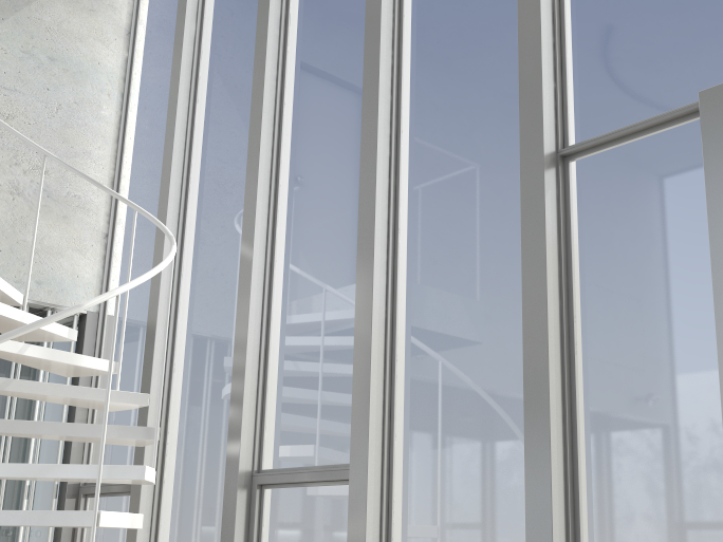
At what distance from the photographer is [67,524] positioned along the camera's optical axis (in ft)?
12.1

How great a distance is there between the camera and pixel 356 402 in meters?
3.87

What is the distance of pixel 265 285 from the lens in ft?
15.5

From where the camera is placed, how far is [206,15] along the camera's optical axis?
5908mm

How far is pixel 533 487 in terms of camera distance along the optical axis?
3.10 m

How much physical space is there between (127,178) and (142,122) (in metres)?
0.38

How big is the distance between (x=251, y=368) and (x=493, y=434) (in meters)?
1.53

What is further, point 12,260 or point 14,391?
point 12,260

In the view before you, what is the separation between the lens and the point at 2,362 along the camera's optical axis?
580 cm

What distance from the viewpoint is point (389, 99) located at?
4.24m

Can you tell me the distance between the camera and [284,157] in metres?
4.89

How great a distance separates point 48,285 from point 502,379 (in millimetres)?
3495

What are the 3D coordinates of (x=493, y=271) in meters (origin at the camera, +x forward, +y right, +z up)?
(3.61, 0.51, 0.00)

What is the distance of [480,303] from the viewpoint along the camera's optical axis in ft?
11.9

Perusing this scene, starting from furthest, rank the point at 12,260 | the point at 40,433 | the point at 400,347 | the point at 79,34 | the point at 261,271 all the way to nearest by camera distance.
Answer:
1. the point at 79,34
2. the point at 12,260
3. the point at 261,271
4. the point at 40,433
5. the point at 400,347

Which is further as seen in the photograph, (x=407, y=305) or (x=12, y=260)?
(x=12, y=260)

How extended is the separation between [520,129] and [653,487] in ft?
4.55

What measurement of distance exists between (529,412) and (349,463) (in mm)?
1086

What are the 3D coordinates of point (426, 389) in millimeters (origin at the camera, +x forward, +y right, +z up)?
(3744, 261, -475)

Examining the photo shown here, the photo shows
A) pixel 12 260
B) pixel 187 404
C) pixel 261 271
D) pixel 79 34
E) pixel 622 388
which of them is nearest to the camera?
pixel 622 388

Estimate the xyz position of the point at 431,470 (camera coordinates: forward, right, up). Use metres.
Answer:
(3.63, 0.27, -0.78)

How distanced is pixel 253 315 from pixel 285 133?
992mm
